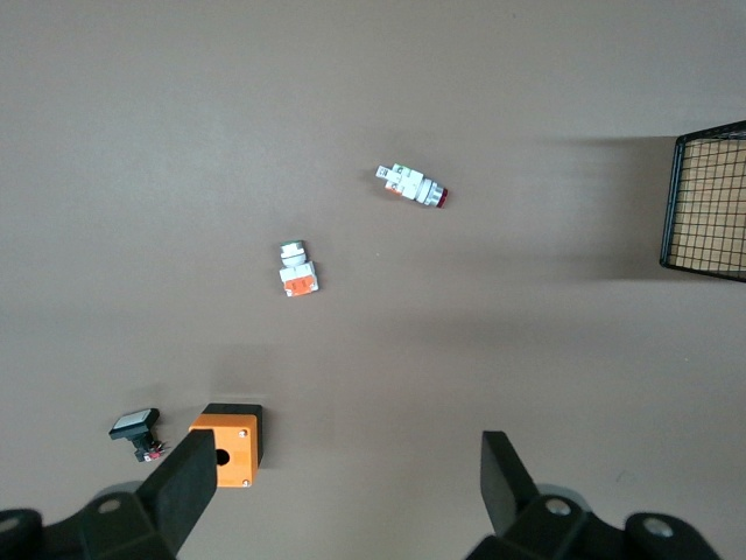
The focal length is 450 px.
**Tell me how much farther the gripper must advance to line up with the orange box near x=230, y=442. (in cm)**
34.5 centimetres.

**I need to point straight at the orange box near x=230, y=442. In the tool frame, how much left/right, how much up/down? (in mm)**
160 millimetres left; 151 millimetres down.

